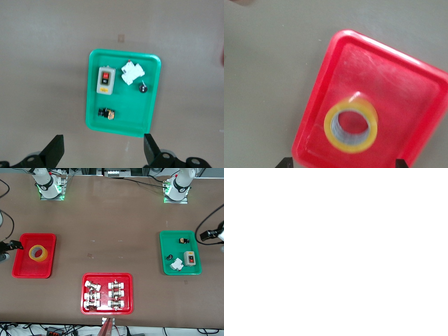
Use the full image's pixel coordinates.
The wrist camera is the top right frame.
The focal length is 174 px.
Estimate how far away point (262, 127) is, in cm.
44.8
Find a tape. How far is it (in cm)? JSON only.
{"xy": [351, 124], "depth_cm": 40.9}
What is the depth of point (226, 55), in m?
0.413
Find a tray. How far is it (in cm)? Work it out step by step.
Position in the image: (401, 85)
Opposite edges: (312, 91), (425, 142)
Span in pixels = √((425 − 312)² + (142 − 91)²) = 124 px
True span ≈ 26.5 cm
Distance from the camera = focal length × true span ÷ span in pixels = 174 × 26.5 ÷ 124 = 37.2 cm
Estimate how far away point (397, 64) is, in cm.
35.8
